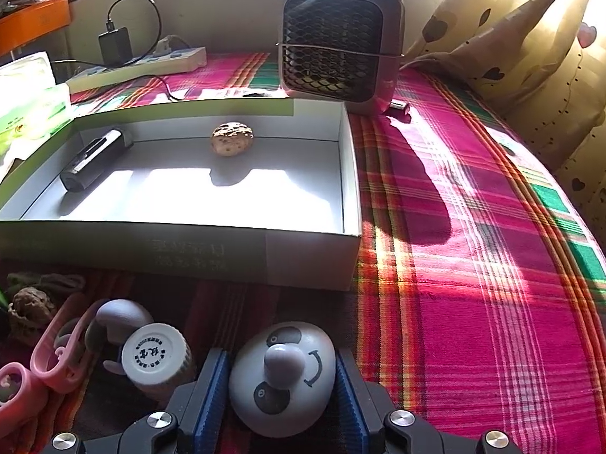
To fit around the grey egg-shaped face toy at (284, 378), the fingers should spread 1.4 inches.
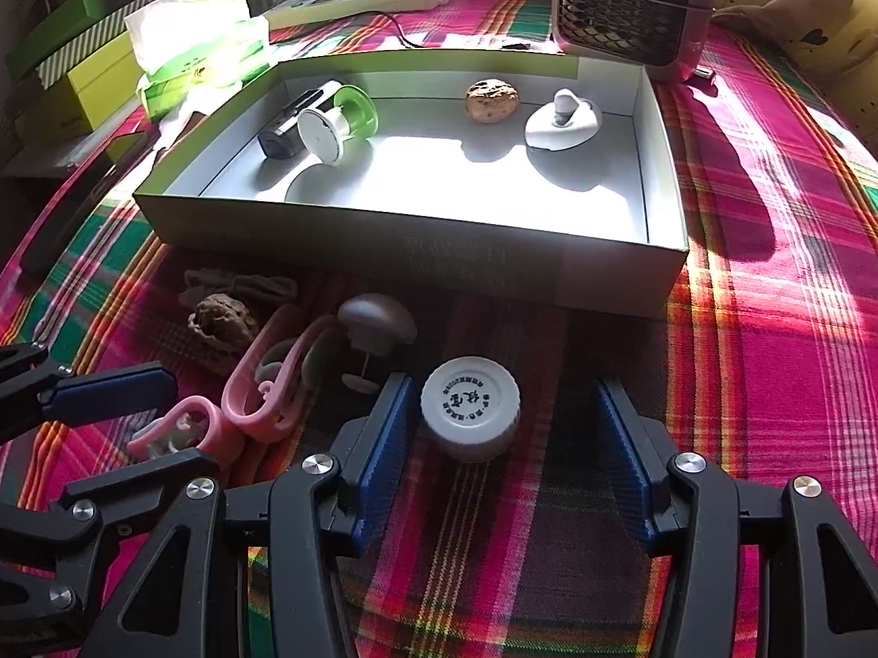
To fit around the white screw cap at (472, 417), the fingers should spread 1.0 inches.
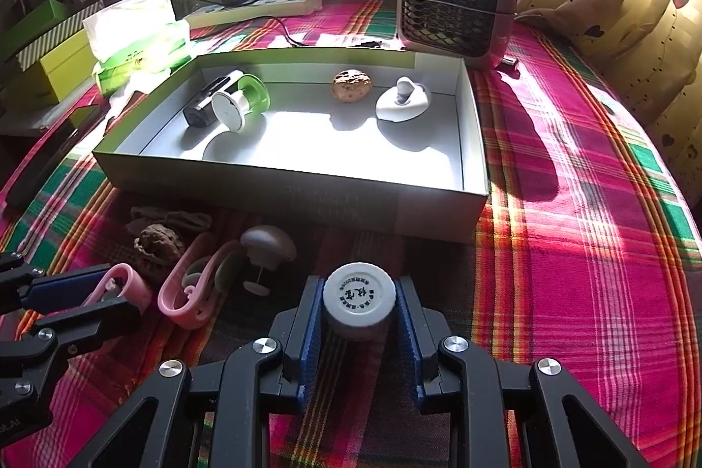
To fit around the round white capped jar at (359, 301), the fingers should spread 1.0 inches.
